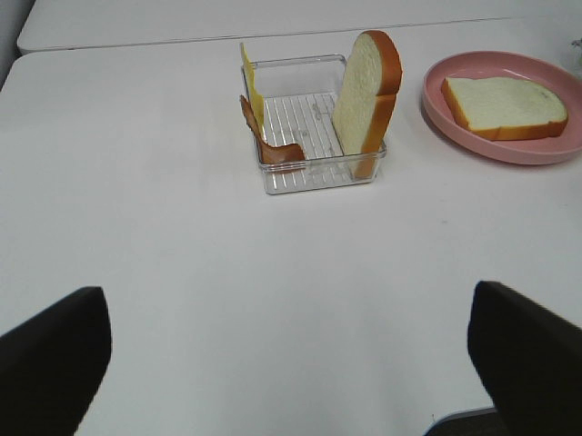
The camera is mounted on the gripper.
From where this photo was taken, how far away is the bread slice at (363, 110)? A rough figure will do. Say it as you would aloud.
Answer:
Forty-six centimetres.
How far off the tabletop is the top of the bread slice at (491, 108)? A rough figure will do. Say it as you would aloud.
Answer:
Three centimetres.
